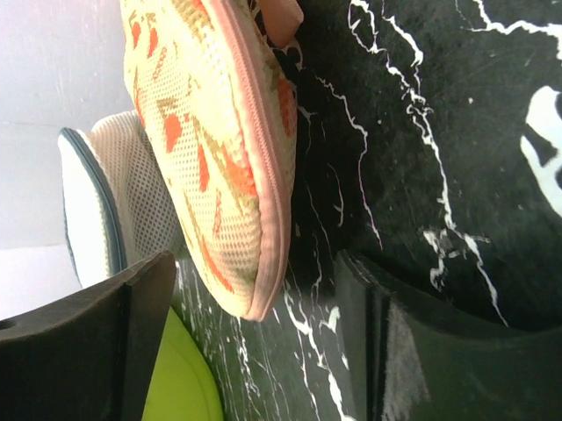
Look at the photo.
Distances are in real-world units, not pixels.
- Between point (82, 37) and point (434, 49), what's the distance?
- 0.384 metres.
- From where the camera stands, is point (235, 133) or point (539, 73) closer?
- Point (539, 73).
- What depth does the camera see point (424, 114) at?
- 0.117 metres.
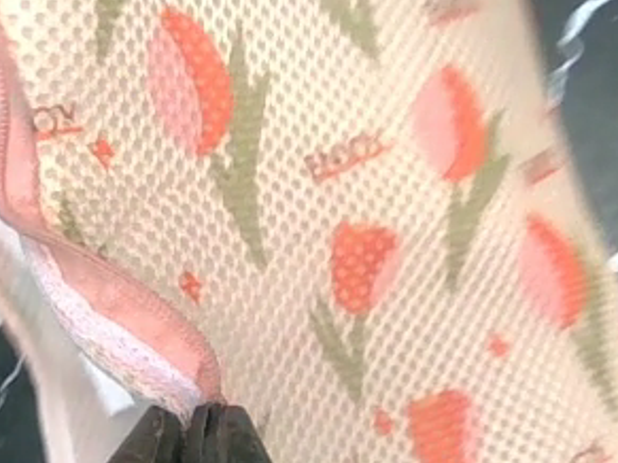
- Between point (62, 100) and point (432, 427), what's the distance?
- 0.100 metres.
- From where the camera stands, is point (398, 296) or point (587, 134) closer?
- Point (398, 296).
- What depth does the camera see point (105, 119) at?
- 0.162 metres.
